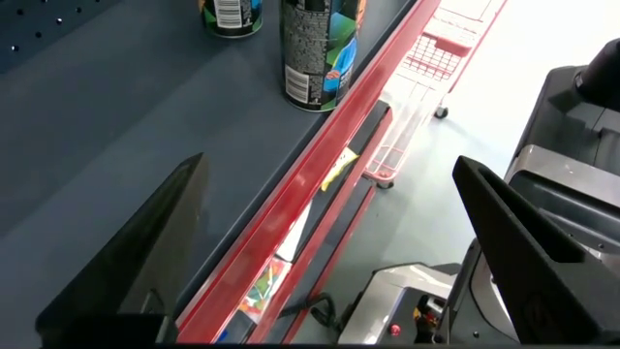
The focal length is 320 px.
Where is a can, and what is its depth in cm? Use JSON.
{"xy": [320, 23], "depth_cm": 23.6}
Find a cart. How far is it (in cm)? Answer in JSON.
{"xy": [450, 56], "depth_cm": 76.5}
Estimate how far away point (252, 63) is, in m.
0.337
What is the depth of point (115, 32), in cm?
35.5
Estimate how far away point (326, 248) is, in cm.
108.7
